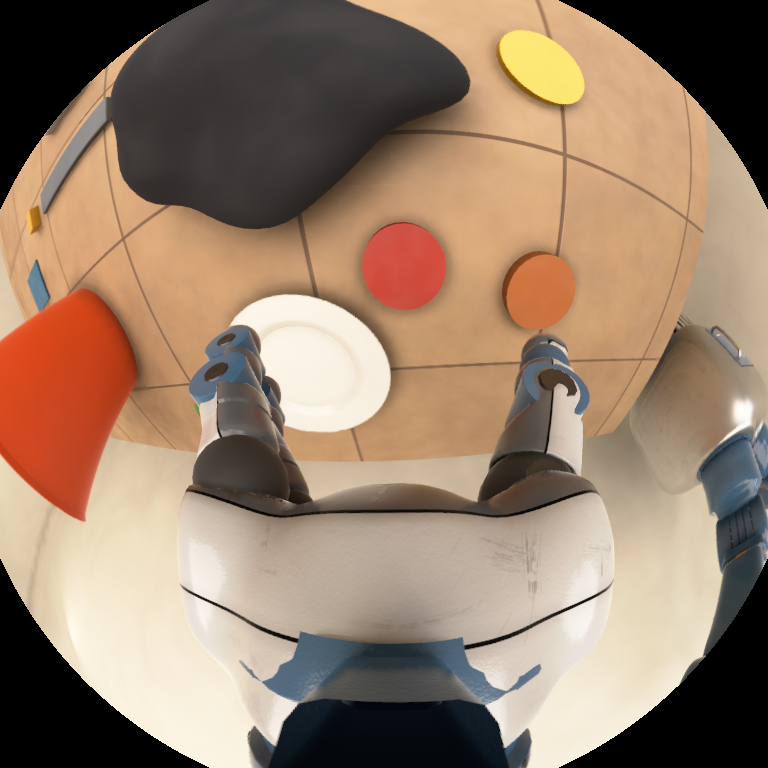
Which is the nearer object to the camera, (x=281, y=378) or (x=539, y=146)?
(x=539, y=146)

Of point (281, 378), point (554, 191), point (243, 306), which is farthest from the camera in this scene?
point (281, 378)

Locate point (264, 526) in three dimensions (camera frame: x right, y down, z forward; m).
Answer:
(-0.021, 0.025, 0.036)

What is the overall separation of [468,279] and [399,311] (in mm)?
80

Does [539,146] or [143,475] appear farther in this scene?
[143,475]

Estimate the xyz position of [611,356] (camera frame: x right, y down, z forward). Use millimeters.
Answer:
(356, -43, 284)

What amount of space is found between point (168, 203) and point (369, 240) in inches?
7.53

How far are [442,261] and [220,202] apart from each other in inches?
7.55

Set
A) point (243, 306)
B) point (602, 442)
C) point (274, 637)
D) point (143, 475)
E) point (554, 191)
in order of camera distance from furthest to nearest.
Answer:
1. point (143, 475)
2. point (602, 442)
3. point (243, 306)
4. point (554, 191)
5. point (274, 637)

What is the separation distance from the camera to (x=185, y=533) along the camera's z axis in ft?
0.10

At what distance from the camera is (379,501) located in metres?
0.04

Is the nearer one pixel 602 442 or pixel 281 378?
pixel 281 378

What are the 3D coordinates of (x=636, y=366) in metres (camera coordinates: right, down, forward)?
(0.450, -0.031, 0.292)

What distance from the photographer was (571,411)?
0.203ft

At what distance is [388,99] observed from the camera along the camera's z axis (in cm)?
7.4

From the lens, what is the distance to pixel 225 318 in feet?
0.86

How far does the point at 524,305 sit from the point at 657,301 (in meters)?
0.27

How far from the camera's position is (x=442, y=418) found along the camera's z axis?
377 millimetres

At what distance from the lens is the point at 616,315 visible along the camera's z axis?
0.780 ft

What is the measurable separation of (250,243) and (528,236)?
279 millimetres

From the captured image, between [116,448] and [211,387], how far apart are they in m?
1.57

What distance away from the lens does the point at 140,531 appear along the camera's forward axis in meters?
0.49

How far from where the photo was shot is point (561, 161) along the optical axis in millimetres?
133
